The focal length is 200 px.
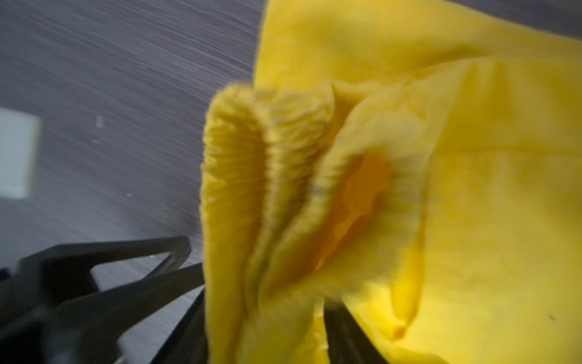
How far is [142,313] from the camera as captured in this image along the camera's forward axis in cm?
9.0

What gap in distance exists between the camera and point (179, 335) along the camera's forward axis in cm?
6.6

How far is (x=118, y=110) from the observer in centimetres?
18.8

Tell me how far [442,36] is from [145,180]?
247 millimetres

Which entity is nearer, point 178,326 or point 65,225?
point 178,326

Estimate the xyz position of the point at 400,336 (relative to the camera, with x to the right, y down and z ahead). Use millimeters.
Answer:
(80, 93, 133)

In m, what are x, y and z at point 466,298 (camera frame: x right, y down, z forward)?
(0.114, 0.065, 0.123)

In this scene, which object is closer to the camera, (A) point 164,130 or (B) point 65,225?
(A) point 164,130

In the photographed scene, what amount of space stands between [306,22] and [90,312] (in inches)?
7.24

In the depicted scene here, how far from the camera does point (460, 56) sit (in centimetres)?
12.4

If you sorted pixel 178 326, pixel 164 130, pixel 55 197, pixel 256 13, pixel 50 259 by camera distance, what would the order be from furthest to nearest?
pixel 55 197 > pixel 164 130 > pixel 256 13 > pixel 50 259 > pixel 178 326

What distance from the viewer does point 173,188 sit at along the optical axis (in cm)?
18.7

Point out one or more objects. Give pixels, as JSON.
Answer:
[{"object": "bunched elastic waistband", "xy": [239, 176]}]

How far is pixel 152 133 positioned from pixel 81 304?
0.14 meters

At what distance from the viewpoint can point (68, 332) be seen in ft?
0.22

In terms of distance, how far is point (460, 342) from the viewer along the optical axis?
126 mm

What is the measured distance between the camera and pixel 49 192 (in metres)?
0.21

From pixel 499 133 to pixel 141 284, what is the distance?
207 millimetres
